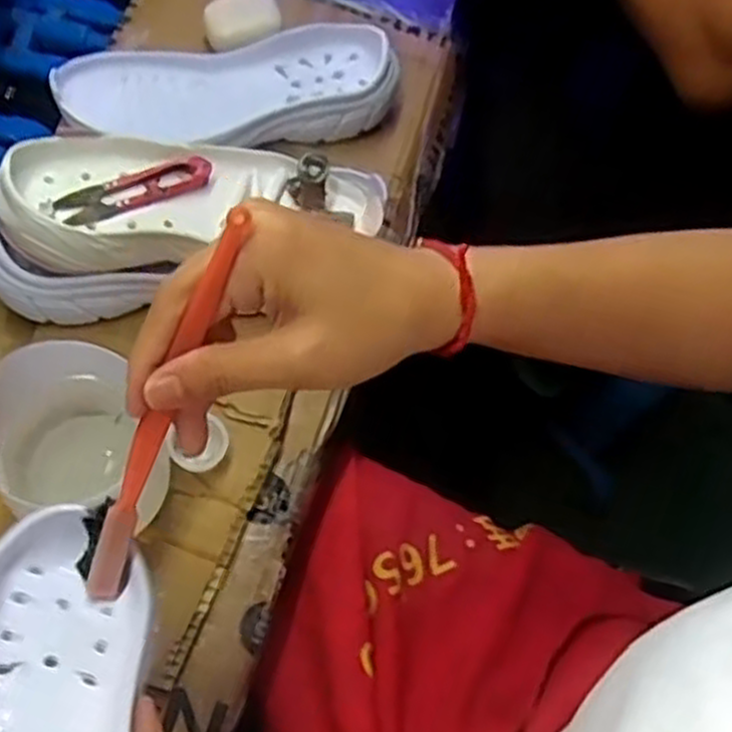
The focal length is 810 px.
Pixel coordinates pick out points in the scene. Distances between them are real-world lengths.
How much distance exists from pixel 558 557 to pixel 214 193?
0.327 m

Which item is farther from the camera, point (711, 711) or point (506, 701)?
point (506, 701)

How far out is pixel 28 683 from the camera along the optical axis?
0.904ft

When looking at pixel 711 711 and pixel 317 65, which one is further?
pixel 317 65

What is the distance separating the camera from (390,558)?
20.33 inches

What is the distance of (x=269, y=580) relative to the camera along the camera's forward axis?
0.457 meters

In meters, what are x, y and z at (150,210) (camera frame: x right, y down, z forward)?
(-0.129, -0.091, 0.485)

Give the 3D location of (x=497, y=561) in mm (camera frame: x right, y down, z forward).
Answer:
(88, 133, 544)

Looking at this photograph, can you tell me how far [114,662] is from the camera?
0.294 m

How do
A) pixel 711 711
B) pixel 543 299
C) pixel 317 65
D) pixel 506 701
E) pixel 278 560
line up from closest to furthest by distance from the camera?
pixel 711 711
pixel 543 299
pixel 506 701
pixel 278 560
pixel 317 65

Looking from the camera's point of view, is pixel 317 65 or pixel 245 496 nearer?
pixel 245 496

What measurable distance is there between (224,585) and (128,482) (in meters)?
0.155

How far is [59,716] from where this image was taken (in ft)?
0.882

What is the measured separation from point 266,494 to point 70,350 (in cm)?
14.5

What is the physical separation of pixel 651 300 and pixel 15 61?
1.840ft

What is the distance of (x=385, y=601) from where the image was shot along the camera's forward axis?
1.627 ft

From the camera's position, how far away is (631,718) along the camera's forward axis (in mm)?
274

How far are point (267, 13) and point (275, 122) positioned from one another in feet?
0.363

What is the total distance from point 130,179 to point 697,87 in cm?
38.5

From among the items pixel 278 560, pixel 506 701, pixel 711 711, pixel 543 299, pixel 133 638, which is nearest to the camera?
pixel 711 711

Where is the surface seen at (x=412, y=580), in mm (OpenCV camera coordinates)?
(30, 141, 522)

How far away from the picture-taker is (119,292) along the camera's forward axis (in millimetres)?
494

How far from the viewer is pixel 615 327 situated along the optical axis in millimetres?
368
